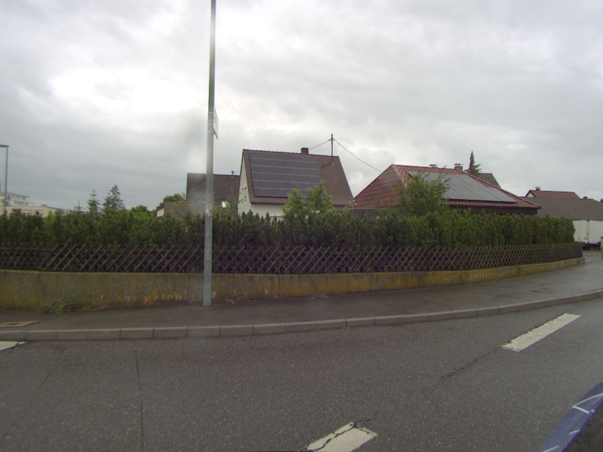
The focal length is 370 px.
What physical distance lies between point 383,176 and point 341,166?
12.9 m

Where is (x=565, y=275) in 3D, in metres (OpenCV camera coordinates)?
(7.44, 1.34, 10.96)

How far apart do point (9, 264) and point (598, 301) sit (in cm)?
1246

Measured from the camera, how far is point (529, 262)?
38.3 ft

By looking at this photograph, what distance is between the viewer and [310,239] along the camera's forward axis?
8267 millimetres

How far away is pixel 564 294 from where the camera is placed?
8.05m

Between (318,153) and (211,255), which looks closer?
(211,255)

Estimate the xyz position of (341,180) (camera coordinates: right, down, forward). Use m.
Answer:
(3.62, -4.02, 34.14)

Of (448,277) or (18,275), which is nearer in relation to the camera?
(18,275)

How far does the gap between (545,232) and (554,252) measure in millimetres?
819

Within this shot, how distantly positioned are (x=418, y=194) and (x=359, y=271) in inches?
272

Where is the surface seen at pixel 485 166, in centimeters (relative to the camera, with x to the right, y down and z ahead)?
(2166, -676, 4518)

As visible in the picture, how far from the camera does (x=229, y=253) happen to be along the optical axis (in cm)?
782

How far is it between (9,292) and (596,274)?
49.8 ft

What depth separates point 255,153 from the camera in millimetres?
33311

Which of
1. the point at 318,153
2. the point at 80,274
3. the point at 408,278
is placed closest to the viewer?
the point at 80,274

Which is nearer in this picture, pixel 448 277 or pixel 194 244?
pixel 194 244

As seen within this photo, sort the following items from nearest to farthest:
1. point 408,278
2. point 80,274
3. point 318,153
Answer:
point 80,274 → point 408,278 → point 318,153

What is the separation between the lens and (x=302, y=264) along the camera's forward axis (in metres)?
7.97

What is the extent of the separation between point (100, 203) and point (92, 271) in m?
35.5

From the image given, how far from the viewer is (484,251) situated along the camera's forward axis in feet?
32.6

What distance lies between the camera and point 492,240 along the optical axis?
10992mm

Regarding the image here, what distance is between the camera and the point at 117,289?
24.9 ft
